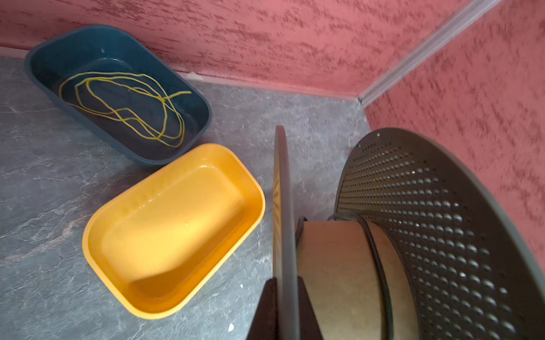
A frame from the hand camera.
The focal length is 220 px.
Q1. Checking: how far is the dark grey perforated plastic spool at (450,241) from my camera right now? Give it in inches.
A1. 3.3

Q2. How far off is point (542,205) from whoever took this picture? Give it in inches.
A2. 19.3

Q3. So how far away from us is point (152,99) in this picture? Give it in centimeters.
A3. 43.6

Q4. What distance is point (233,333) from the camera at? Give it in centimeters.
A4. 38.3

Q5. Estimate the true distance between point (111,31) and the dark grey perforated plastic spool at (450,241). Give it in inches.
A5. 20.8

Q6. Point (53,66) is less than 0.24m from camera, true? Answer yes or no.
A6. No.

